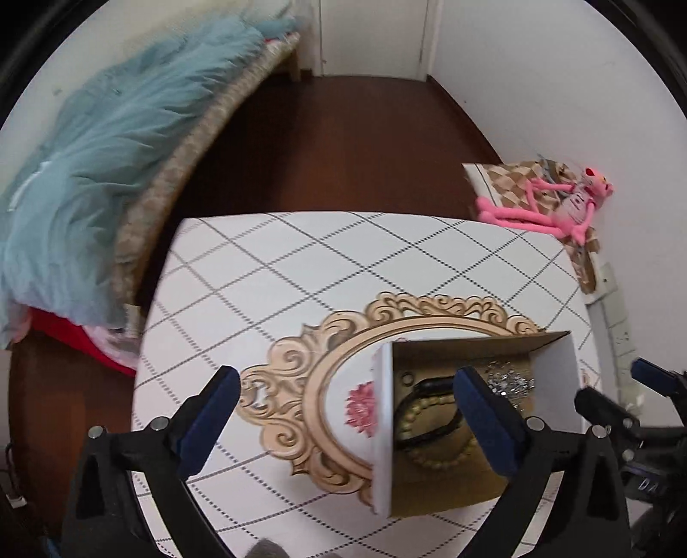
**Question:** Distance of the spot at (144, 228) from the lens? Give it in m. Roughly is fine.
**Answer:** 0.35 m.

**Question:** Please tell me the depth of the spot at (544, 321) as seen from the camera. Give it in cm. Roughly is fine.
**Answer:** 25 cm.

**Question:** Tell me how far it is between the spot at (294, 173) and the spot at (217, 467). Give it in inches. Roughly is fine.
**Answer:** 41 in.

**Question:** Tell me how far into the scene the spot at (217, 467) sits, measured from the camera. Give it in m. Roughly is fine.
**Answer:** 0.18 m.

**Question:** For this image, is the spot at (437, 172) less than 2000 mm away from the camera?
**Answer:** Yes.

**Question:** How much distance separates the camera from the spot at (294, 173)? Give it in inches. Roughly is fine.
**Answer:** 39 in.

